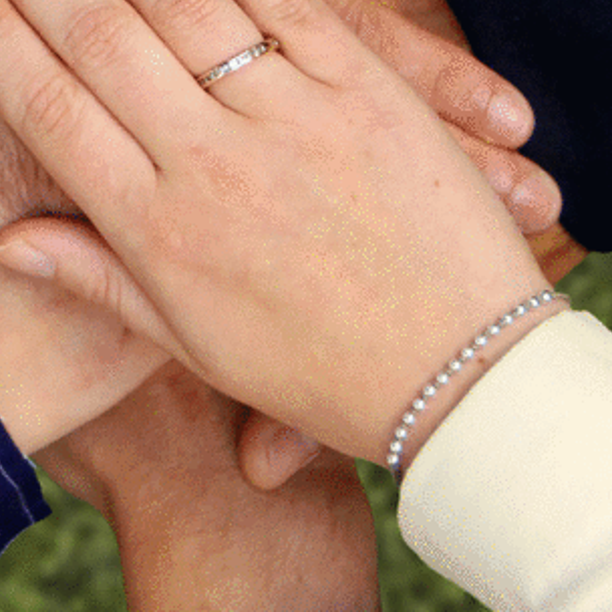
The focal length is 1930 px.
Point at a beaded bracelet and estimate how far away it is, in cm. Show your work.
Location: (451, 371)
Edge pixels: (385, 466), (546, 290)
Size in the image = √((546 − 385)² + (466 − 290)²) = 239 px
Actual size ≈ 5.6 cm
Depth = focal length × actual size / size in the image = 1930 × 5.6 / 239 = 45.2 cm
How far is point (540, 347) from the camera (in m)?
0.439
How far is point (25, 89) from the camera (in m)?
0.483
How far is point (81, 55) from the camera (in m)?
0.478
